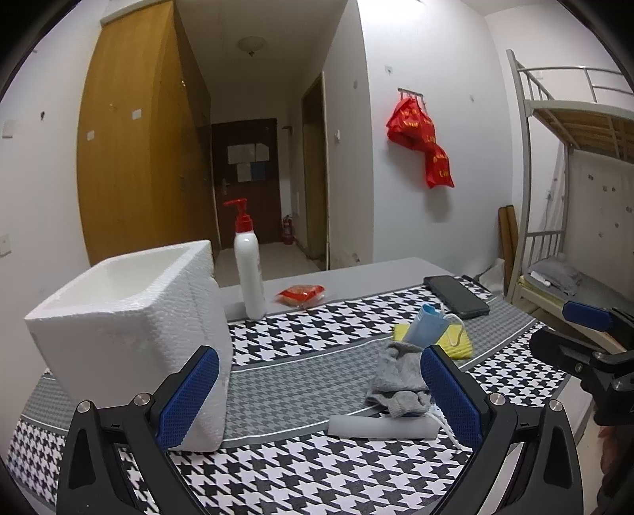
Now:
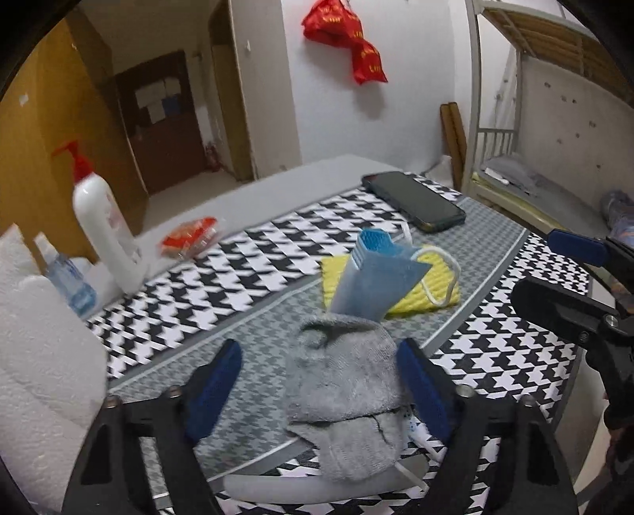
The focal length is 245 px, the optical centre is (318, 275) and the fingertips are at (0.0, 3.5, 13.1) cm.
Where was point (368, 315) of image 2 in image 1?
[420, 346]
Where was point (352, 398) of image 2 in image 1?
[408, 381]
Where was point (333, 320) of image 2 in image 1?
[403, 344]
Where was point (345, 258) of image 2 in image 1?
[408, 325]
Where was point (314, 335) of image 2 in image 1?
[393, 350]
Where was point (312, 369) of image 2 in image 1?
[390, 365]
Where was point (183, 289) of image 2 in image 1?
[299, 326]
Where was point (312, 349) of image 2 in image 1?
[391, 356]
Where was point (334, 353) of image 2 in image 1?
[400, 362]
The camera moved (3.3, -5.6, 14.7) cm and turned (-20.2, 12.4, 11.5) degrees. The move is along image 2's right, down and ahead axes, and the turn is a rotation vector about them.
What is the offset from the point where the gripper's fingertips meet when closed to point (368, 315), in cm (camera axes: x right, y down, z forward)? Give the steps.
In image 1: (420, 346)
Lens distortion: too large to triangulate
Depth ≈ 13.3 cm
Right of the camera = (x − centre x) × depth ÷ focal length = (368 − 318) × 13.3 ÷ 245 = 2.7 cm
Down from the camera = (y − centre y) × depth ÷ focal length = (315 − 275) × 13.3 ÷ 245 = 2.2 cm
Offset = (right, down, depth) − fingertips = (2.7, 2.2, 13.3) − (0.0, 3.5, 13.1) = (2.7, -1.3, 0.2) cm
Is that point where the fingertips would close? maybe
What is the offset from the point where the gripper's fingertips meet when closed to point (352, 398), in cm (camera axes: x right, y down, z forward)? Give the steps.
In image 1: (408, 381)
Lens distortion: large, but it has little effect on this depth
With the camera's turn undone = (408, 381) rotated by (20.2, -12.4, -11.5) degrees = (356, 274)
Shift in y = 274 − 398 = -124 px
Pixels from centre = 274 − 275 = -1 px
Depth = (focal length × move down − pixels from centre × move ahead) ÷ shift = (245 × (-5.6) − (-1) × 14.7) ÷ (-124) = (-1372 − (-14.7)) ÷ (-124) = -1357.3 ÷ (-124) = 10.9 cm
Right of the camera ≈ 1.7 cm
Down from the camera ≈ 6.0 cm
Offset = (right, down, depth) − fingertips = (1.7, 6.0, 10.9) − (0.0, 3.5, 13.1) = (1.7, 2.5, -2.2) cm
Is that point where the fingertips would close? no
